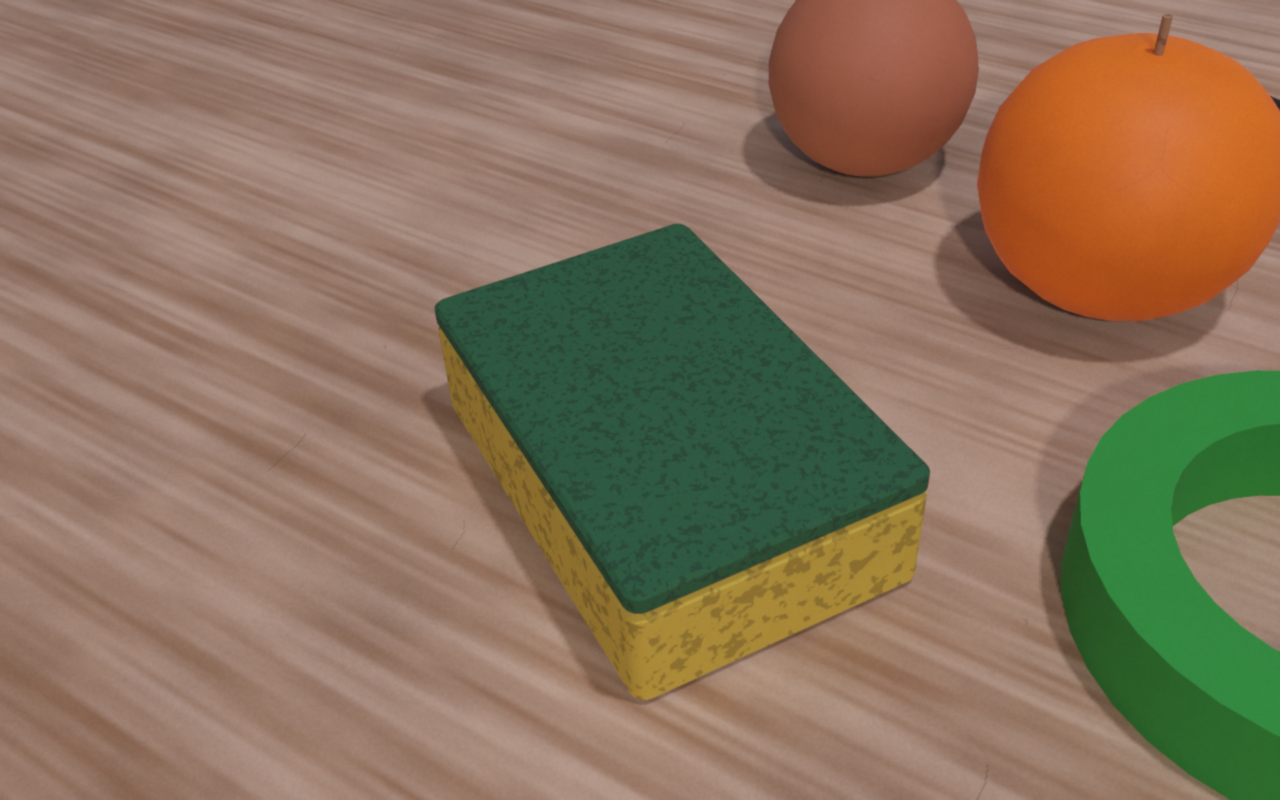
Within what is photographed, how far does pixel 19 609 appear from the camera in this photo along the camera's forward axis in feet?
0.977

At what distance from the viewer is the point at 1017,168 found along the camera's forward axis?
33.2cm

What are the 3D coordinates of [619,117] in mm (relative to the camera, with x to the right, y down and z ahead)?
(-7, -103, 462)

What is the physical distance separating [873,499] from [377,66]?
0.320 m

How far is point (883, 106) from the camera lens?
382mm

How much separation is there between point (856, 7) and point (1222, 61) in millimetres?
105

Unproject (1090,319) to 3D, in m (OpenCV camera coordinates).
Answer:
(0.129, -0.023, 0.362)

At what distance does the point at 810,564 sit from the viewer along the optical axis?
0.267 m

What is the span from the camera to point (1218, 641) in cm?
24.7

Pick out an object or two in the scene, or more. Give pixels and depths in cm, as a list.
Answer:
- ball (873, 80): 37.9 cm

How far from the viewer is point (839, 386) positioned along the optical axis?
291 mm

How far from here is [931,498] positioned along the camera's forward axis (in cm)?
31.2

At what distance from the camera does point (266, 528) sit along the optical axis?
31.4 cm

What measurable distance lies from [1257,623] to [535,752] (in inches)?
6.32

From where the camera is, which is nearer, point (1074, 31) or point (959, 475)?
point (959, 475)

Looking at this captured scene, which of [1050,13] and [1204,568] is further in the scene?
[1050,13]

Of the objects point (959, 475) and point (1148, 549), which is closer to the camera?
point (1148, 549)

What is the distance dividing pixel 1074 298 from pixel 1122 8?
0.754 ft
